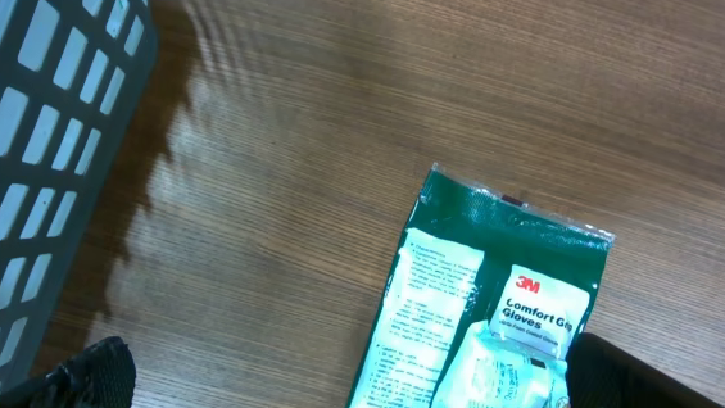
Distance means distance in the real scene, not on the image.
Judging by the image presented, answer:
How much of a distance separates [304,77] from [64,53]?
0.145 metres

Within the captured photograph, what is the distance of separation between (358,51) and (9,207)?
0.726 ft

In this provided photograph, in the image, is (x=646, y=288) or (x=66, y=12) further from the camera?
(x=646, y=288)

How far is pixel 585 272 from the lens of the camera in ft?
0.929

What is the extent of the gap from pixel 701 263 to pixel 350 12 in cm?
30.7

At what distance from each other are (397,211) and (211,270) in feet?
0.432

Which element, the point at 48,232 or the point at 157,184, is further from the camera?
the point at 157,184

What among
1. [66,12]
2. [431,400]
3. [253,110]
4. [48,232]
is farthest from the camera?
[253,110]

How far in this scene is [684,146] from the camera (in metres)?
0.305

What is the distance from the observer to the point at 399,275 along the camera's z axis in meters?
0.271

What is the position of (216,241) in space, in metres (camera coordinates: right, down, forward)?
(-0.099, 0.026, 0.278)

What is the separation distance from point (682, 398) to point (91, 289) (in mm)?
309

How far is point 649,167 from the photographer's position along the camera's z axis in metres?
0.302

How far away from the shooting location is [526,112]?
30.0 centimetres

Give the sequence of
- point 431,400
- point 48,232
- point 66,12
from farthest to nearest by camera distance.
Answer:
point 431,400 > point 48,232 > point 66,12

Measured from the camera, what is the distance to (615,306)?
11.48 inches

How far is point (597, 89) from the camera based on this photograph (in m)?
0.305

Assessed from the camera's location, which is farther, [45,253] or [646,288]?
[646,288]

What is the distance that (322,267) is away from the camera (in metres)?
0.281

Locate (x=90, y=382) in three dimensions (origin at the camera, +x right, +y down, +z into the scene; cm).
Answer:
(-5.1, 3.3, 7.5)

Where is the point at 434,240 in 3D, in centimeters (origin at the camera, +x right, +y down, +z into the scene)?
(4.7, 2.4, 27.5)

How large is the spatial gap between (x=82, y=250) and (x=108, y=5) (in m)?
0.160

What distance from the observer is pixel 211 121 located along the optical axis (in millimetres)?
285
